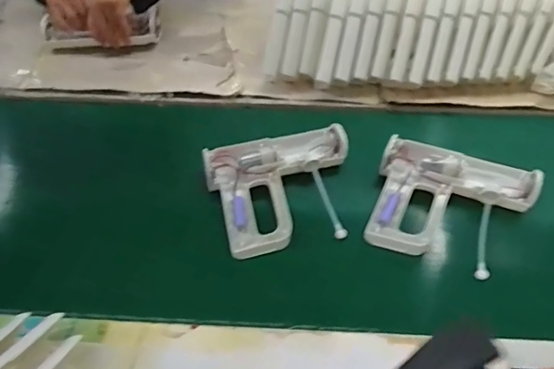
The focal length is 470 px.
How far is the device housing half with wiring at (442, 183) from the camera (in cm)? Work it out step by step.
Edge pixels: (379, 165), (535, 203)
Actual span ≈ 22.6 cm
Span in pixels = sqrt((535 - 379)^2 + (203 - 165)^2) = 161 px
Distance = focal length * actual span / span in pixels = 470 * 22.6 / 161 = 66.0 cm
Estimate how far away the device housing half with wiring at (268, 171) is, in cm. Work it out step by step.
Edge pixels: (204, 174), (349, 145)
Actual span ≈ 21.3 cm
Span in pixels = sqrt((349 - 204)^2 + (174 - 145)^2) = 148 px
Distance = focal length * actual span / span in pixels = 470 * 21.3 / 148 = 67.6 cm
